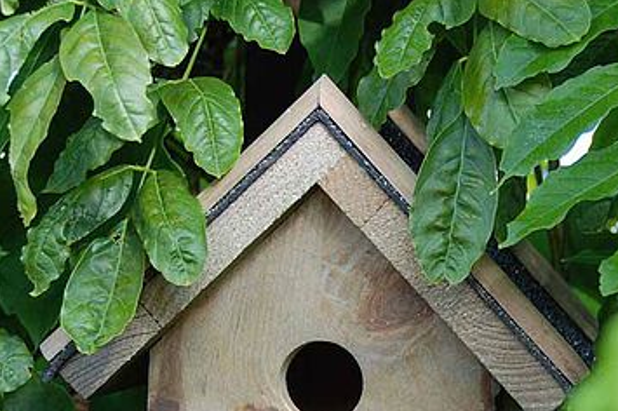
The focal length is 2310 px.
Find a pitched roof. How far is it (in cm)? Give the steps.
Pixel: (376, 204)
Edge pixels: (209, 220), (591, 319)
Size in the image = √((591 - 209)² + (319 - 220)²) = 395 px
True size ≈ 13.8 cm
Depth = focal length × true size / size in the image = 2310 × 13.8 / 395 = 80.7 cm
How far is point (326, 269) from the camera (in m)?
0.83
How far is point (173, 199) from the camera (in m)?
0.81
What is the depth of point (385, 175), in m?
0.81
